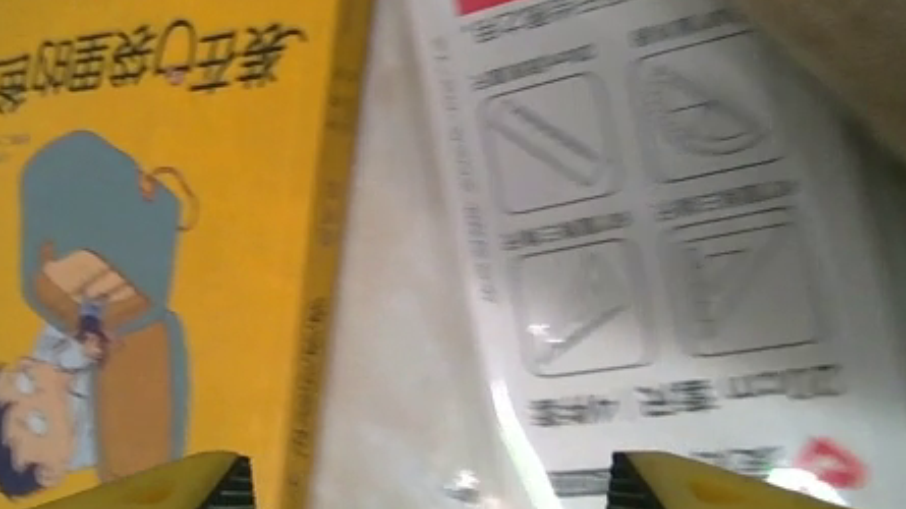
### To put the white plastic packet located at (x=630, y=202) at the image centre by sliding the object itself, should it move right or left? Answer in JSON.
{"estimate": "left"}

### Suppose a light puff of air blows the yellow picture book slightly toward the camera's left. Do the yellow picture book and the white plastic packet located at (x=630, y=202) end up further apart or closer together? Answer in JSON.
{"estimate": "further apart"}

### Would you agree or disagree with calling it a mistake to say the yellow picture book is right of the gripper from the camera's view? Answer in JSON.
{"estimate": "agree"}

